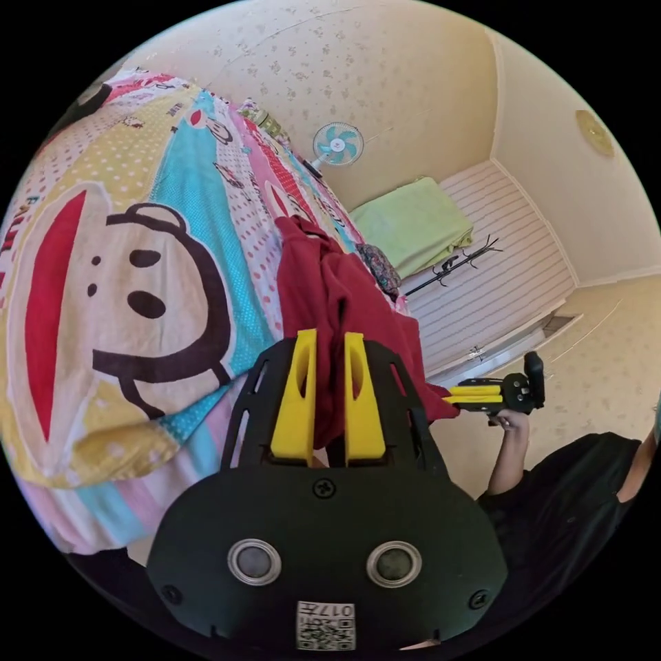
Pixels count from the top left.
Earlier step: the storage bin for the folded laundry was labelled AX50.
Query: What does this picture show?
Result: A fisheye view of a bedroom shows a black gripper with yellow jaws at a red garment beside a bed with colourful cartoon bedding, while a person in black holds another gripper.
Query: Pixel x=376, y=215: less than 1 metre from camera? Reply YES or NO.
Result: NO
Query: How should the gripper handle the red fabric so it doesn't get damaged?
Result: Pinch a fold of it gently and lift slowly, without tugging if it snags.
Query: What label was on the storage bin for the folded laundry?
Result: The storage bin was labelled AX50.
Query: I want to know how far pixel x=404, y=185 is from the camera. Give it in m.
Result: That's 2.09 metres.
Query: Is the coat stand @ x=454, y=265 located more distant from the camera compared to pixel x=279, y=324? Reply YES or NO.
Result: YES
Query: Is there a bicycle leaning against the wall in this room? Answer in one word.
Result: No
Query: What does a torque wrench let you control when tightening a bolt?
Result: The amount of torque applied
